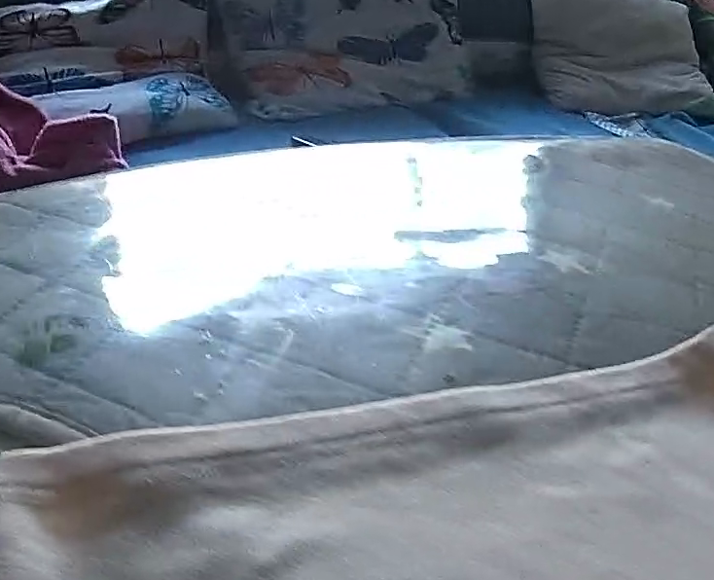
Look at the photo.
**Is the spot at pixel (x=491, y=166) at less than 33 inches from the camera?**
Yes

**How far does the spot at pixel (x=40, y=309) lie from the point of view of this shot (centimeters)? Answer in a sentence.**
From where the picture was taken, the spot at pixel (x=40, y=309) is about 29.2 centimeters away.

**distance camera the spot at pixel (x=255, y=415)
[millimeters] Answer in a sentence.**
Along the camera's viewing axis, the spot at pixel (x=255, y=415) is 240 millimeters out.

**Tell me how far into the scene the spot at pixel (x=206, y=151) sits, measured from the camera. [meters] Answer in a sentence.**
In camera coordinates, the spot at pixel (x=206, y=151) has a depth of 1.373 meters.

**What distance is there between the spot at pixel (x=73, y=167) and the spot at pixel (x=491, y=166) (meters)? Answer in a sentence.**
The segment joining the spot at pixel (x=73, y=167) and the spot at pixel (x=491, y=166) has a length of 0.922 meters.

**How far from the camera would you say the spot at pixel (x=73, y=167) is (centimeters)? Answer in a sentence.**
Looking through the camera, the spot at pixel (x=73, y=167) is about 117.0 centimeters away.

